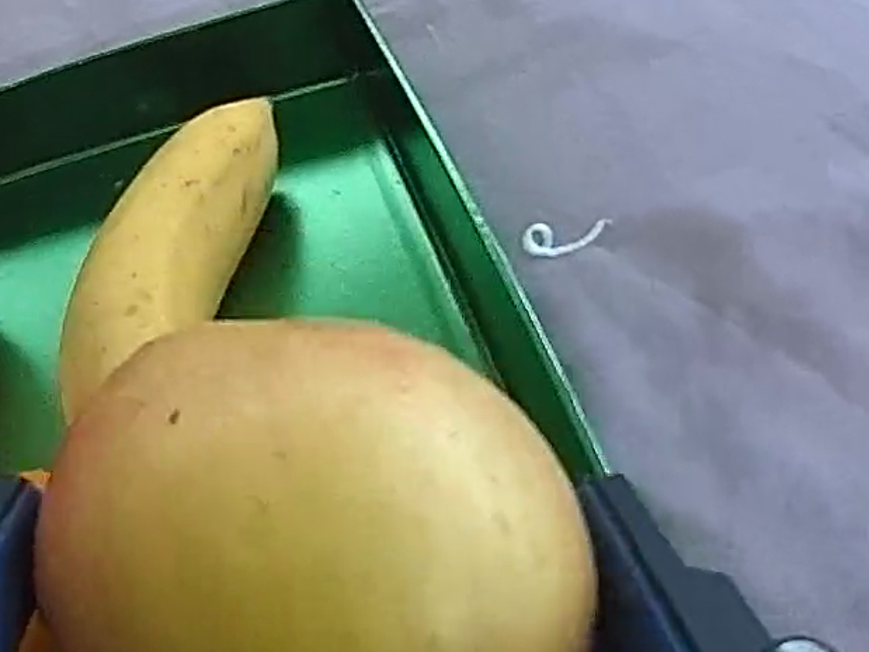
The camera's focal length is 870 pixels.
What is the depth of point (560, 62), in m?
0.238
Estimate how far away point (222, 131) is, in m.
0.209
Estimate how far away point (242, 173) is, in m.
0.206
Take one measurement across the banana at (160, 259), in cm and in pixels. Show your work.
Physical size ≈ 3.3 cm
Endpoints: (97, 228), (225, 292)
Size in the image = sqrt((225 - 97)^2 + (292 - 228)^2) = 143 px
